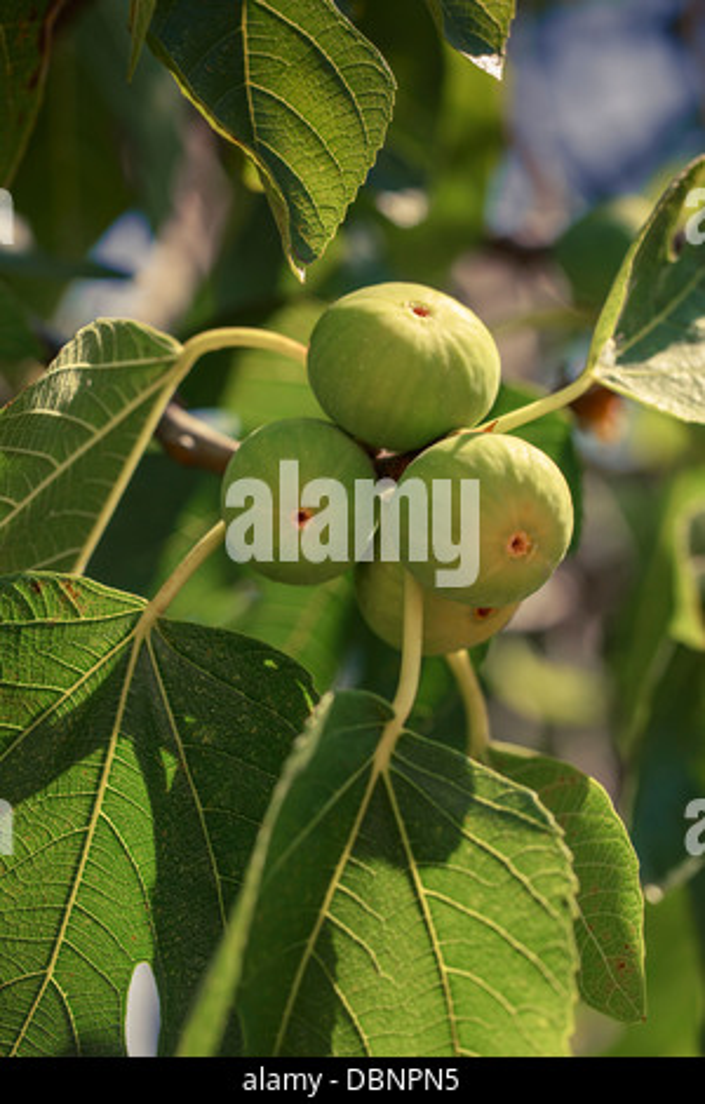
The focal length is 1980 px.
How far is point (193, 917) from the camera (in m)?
0.411
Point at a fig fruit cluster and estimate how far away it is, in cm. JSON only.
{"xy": [412, 421], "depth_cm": 41.0}
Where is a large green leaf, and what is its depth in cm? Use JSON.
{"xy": [395, 905], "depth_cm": 39.6}
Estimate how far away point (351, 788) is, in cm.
39.4
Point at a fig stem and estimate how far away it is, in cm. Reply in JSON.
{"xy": [405, 672], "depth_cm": 40.9}
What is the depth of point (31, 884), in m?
0.408
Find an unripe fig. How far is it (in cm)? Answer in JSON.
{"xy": [403, 365], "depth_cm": 40.7}
